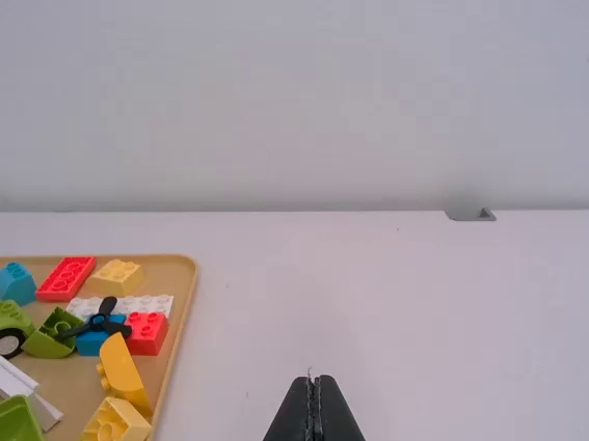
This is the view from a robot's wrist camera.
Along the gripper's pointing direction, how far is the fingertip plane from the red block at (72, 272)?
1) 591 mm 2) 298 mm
2
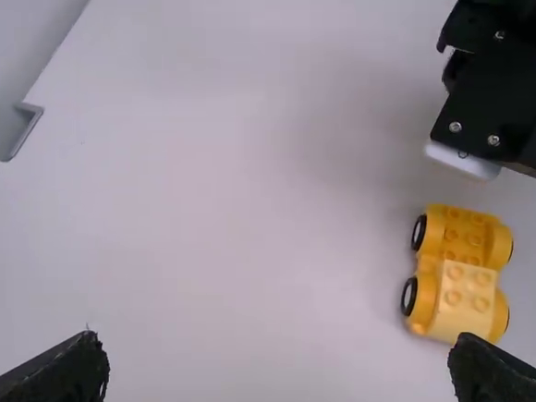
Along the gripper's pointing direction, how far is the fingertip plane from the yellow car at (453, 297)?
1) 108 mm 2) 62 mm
1
